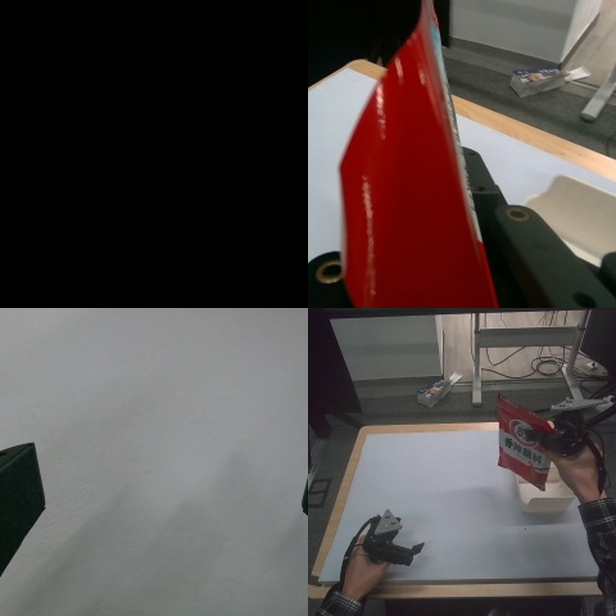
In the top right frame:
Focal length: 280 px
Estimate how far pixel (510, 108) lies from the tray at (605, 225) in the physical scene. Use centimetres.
Around 116 cm.

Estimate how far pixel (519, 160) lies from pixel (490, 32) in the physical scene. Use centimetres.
Around 150 cm.

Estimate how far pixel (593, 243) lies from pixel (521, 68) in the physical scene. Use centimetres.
Around 147 cm.

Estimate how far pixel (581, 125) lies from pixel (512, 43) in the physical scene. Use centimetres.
Around 68 cm.

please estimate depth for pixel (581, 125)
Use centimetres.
The camera is 134 cm from pixel (581, 125).

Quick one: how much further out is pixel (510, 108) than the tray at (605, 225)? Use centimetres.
It's 112 cm farther away.

